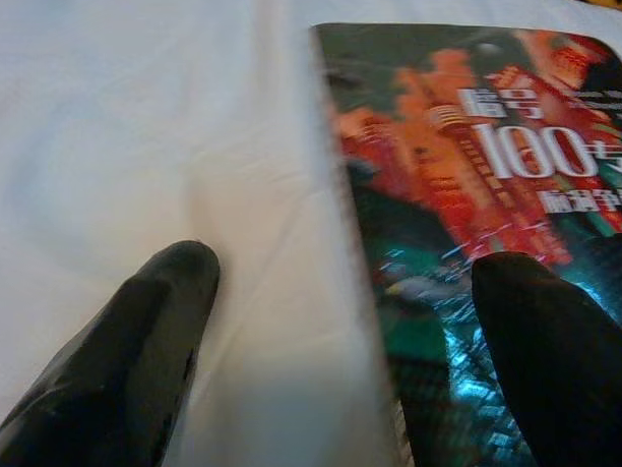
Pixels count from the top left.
Estimate the camera's range to the surface at x=497, y=84. Answer: The surface at x=497, y=84 sits about 16.5 centimeters away.
What's the camera's distance to the surface at x=453, y=246? Answer: Somewhere near 12.2 centimeters.
Is the surface at x=166, y=209 more than 29 centimeters from where the picture was taken? Write 1 for yes and 0 for no. Answer: 0
Out of the surface at x=153, y=263 and the surface at x=274, y=82, which is closer in? Answer: The nearer one is the surface at x=153, y=263.
What distance separates the surface at x=15, y=309 from the camera? Answer: Roughly 10.1 centimeters.
